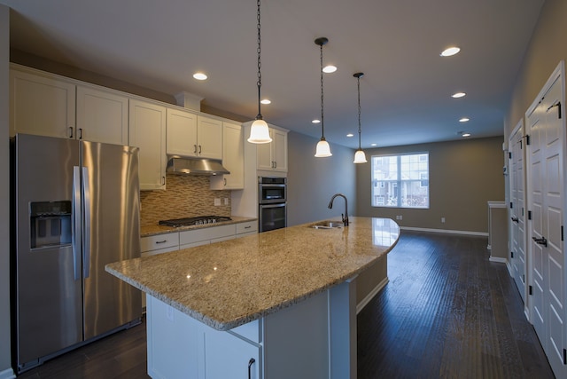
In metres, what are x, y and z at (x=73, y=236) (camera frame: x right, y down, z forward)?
(-1.75, 0.39, 2.25)

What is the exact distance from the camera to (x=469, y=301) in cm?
312

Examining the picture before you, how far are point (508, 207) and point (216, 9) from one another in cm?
485

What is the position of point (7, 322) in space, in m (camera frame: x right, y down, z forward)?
(-1.93, 0.93, 1.89)

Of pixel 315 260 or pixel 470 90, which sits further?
pixel 470 90

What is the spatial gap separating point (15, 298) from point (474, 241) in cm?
781

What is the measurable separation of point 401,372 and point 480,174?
695 cm

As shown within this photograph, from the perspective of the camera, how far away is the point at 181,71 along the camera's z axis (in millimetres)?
2881

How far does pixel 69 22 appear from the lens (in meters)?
2.04

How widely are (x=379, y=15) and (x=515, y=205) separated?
3158mm

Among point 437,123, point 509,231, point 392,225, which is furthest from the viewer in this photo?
point 437,123

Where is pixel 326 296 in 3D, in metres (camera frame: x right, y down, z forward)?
(0.25, 0.61, 1.54)

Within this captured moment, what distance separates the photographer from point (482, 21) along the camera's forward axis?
82.7 inches

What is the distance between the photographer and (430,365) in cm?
204

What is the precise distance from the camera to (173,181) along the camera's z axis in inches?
142

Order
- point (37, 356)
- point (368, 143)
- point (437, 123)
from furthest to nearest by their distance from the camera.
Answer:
point (368, 143), point (437, 123), point (37, 356)

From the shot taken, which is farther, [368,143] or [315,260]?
[368,143]

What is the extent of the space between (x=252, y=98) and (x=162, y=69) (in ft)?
4.06

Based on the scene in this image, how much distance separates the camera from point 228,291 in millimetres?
1144

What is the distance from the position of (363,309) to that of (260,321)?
2.17 metres

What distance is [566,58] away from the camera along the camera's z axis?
1.55 m

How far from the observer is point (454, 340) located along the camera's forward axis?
2.35 metres

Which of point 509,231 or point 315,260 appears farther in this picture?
point 509,231
